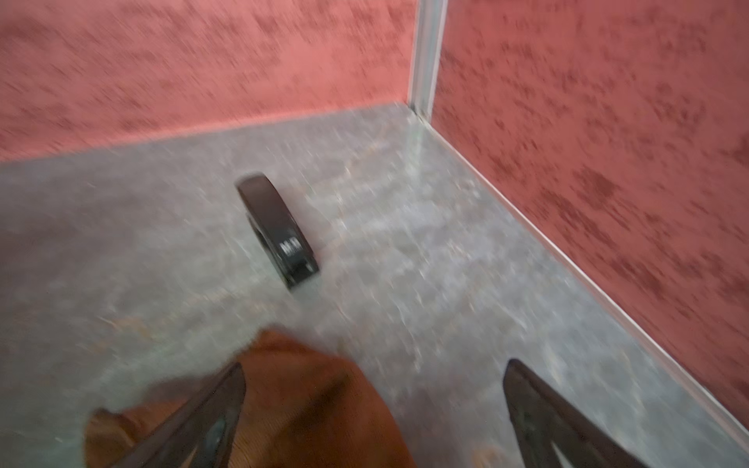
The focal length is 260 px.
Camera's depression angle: 46 degrees
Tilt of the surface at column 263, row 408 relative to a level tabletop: 10 degrees
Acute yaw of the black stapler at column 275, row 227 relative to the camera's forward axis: 37 degrees
